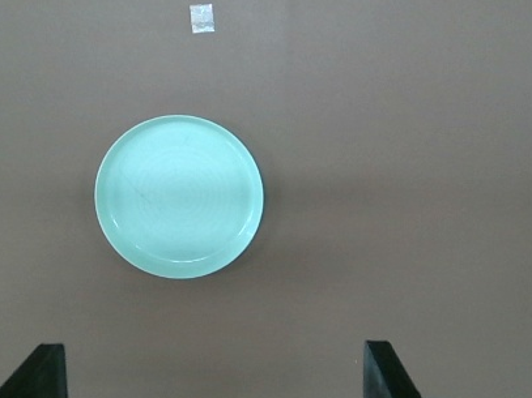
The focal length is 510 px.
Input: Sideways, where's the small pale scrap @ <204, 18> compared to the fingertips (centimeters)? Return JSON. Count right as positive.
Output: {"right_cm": -3.6}
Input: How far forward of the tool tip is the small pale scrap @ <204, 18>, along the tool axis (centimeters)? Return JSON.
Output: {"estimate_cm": 39.7}
